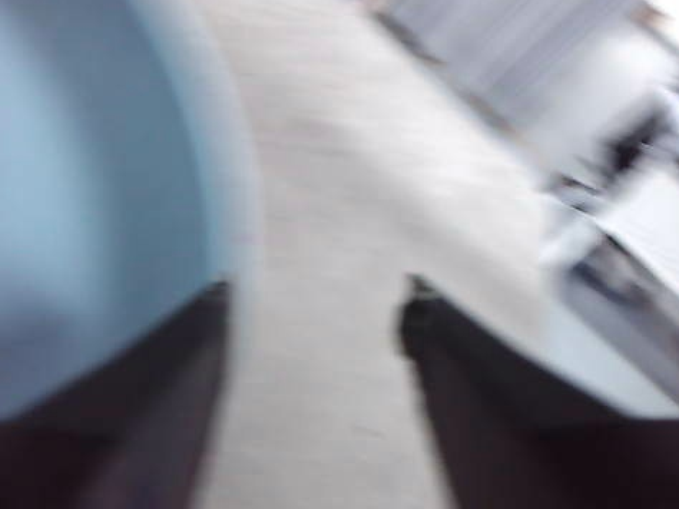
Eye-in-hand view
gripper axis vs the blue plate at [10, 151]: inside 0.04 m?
no
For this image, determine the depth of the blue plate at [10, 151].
0.194 m
